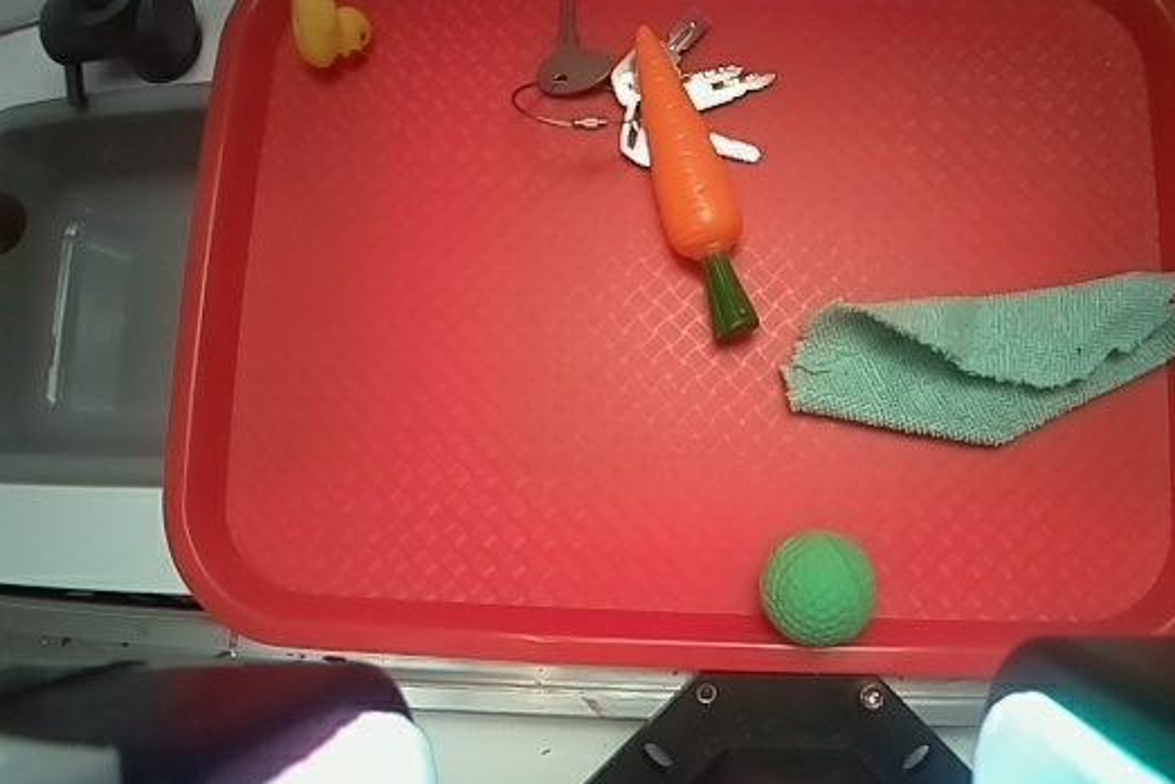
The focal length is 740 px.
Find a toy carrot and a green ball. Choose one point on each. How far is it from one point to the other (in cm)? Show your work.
Toy carrot: pixel (686, 176), depth ≈ 28.0 cm
Green ball: pixel (818, 587), depth ≈ 25.5 cm
Gap in the image plane ≈ 15.8 cm
Depth gap = 28.0 - 25.5 = 2.5 cm
Straight-line distance = √(gap in the image plane² + depth gap²) = √(15.8² + 2.5²) = 16.0 cm
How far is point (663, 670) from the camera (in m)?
0.282
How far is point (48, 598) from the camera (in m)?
0.304
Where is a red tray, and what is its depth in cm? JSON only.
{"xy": [445, 475], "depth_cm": 29.1}
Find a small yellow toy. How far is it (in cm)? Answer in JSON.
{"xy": [326, 25], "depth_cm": 29.4}
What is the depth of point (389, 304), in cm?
29.8
